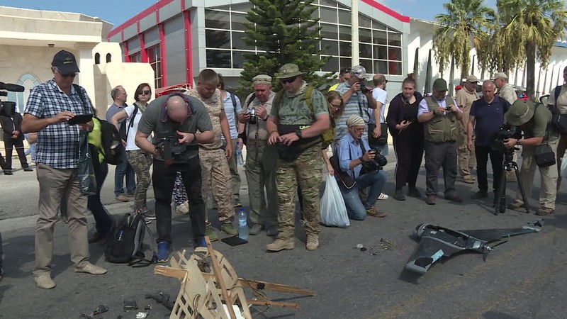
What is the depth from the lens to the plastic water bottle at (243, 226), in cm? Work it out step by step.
Edge pixels: (242, 207), (243, 240)
Actual size across the line of sight ≈ 37.9 cm
Apparent size = √((243 − 242)² + (240 − 207)²) = 33 px
Focal length ≈ 470 px
Distance from the camera = focal length × actual size ÷ apparent size = 470 × 37.9 ÷ 33 = 539.8 cm
